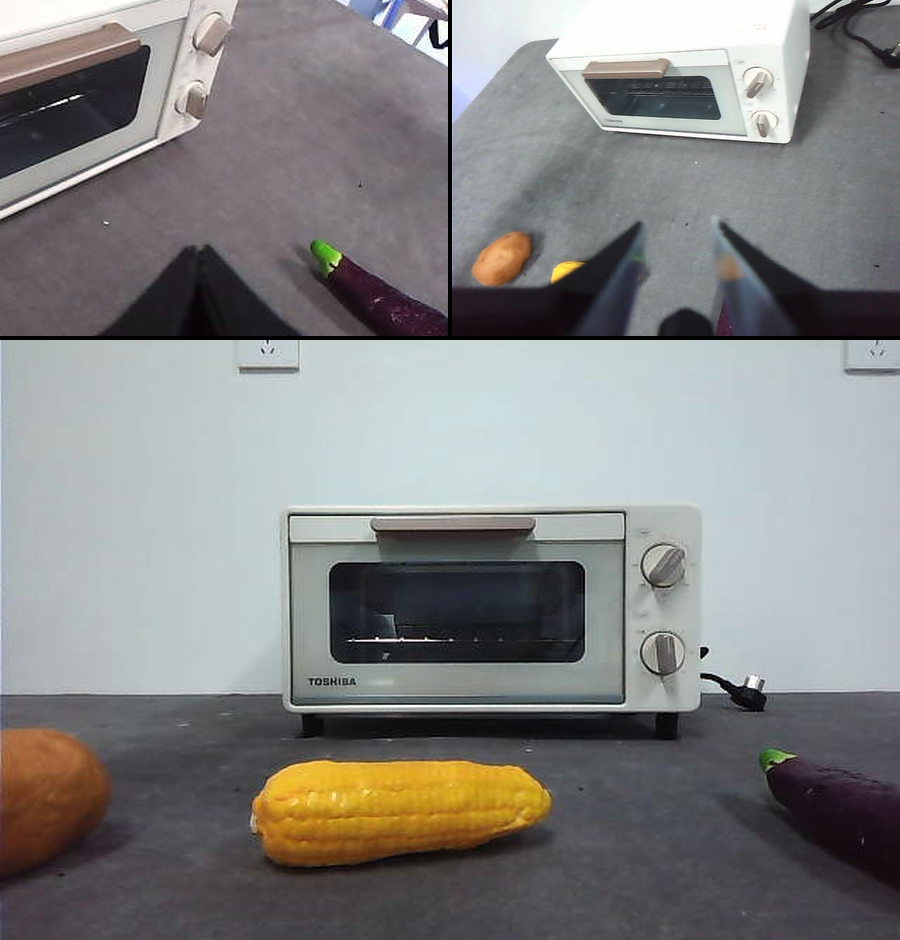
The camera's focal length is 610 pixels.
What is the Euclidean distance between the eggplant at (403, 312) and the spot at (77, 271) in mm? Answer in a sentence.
The distance separating the eggplant at (403, 312) and the spot at (77, 271) is roughly 275 mm.
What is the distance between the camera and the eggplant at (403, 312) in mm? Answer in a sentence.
Along the camera's viewing axis, the eggplant at (403, 312) is 520 mm out.
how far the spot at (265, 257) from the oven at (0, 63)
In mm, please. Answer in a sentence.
A straight line from the spot at (265, 257) to the oven at (0, 63) would be 304 mm long.
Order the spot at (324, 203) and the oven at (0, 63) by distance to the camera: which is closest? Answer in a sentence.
Of the spot at (324, 203) and the oven at (0, 63), the one in front from the camera's view is the oven at (0, 63).
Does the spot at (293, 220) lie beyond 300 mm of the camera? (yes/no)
Yes
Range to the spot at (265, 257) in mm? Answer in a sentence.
Relative to the camera, the spot at (265, 257) sits at a depth of 566 mm.
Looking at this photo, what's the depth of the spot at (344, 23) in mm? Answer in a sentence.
The camera sees the spot at (344, 23) at a depth of 972 mm.
